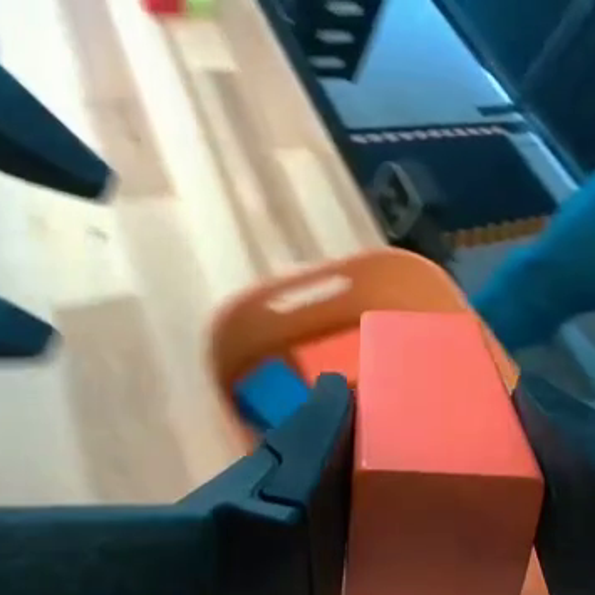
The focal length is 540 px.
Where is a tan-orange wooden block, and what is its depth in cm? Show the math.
Position in the image: (446, 480)
Edge pixels: (356, 455), (535, 465)
Apparent size = √((535 − 356)² + (465 − 455)²) = 179 px
Physical size ≈ 2.8 cm
Distance from the camera = focal length × physical size / apparent size = 540 × 2.8 / 179 = 8.4 cm
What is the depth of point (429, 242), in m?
0.397
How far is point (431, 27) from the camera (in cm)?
240.0
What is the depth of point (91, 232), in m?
0.342
